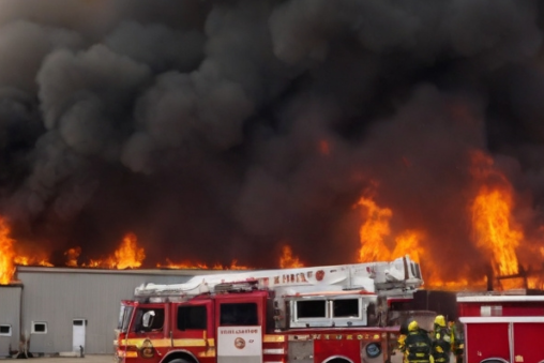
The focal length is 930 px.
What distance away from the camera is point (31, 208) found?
44370 millimetres

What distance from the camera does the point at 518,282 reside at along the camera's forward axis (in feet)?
122

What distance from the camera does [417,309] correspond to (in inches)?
1342

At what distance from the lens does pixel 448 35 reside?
4006cm

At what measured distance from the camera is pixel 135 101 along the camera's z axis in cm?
4550

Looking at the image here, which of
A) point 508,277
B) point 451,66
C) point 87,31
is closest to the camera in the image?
point 508,277

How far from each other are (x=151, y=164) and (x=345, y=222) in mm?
9540

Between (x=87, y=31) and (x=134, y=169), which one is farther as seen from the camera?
(x=87, y=31)

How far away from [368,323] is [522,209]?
65.7 feet

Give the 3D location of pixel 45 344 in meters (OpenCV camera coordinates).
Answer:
(-8.54, 6.12, 35.35)

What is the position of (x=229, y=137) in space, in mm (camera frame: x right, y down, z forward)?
(-1993, -2080, 43751)

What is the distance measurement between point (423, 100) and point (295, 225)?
845 centimetres

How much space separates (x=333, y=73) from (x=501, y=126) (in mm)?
8402

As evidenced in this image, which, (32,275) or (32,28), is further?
(32,28)

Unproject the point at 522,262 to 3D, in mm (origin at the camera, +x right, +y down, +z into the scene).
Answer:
(9970, 3235, 37082)

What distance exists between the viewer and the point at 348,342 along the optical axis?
19.8m

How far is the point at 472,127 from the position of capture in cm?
3990

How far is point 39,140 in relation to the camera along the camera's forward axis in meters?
45.4

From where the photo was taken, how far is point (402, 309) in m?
25.4

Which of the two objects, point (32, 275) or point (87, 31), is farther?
point (87, 31)

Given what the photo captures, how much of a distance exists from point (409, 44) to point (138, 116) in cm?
1345

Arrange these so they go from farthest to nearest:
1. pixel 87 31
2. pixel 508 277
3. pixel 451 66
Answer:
pixel 87 31, pixel 451 66, pixel 508 277

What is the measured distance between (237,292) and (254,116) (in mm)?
25996
